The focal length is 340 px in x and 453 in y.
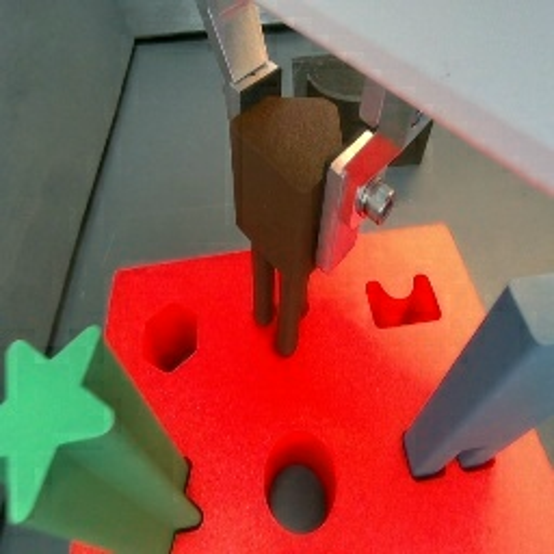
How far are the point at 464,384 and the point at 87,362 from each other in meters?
0.116

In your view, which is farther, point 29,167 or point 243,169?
point 29,167

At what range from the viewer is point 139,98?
1.341 ft

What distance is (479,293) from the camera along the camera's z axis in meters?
0.267

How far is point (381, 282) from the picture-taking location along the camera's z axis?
0.215m

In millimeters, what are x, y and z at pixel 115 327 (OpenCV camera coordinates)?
(-95, 22, 207)

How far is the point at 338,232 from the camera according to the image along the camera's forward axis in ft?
0.404

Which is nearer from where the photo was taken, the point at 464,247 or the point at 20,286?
the point at 20,286

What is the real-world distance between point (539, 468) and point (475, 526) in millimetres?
42

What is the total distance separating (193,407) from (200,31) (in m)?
0.416

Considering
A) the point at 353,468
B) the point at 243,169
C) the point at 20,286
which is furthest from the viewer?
the point at 20,286

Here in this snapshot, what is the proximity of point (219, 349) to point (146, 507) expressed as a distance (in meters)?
0.085

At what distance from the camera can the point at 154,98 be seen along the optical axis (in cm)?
40.8

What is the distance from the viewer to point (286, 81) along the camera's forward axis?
415mm

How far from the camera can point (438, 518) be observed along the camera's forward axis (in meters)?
0.154

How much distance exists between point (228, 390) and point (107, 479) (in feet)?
0.311

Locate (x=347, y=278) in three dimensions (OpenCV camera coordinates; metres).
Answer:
(0.049, -0.001, 0.217)

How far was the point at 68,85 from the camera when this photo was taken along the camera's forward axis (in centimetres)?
34.5

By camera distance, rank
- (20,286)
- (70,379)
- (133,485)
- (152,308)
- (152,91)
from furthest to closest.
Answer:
(152,91) → (20,286) → (152,308) → (133,485) → (70,379)

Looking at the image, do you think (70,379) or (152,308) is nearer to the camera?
(70,379)

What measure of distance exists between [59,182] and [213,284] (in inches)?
7.34

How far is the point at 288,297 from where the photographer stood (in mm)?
154

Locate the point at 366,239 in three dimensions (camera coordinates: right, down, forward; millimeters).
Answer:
(66, -21, 231)
